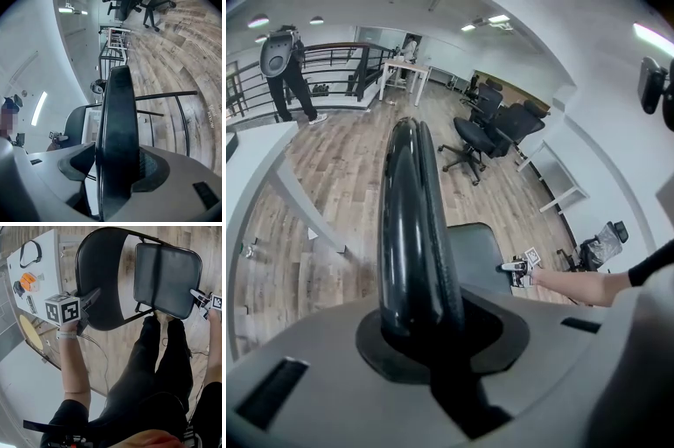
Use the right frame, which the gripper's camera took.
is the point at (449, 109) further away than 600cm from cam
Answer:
No
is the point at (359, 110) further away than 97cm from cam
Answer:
Yes
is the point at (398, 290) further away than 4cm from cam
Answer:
Yes
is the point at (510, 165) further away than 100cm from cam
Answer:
Yes
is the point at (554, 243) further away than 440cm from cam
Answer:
No
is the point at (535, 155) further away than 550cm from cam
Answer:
No
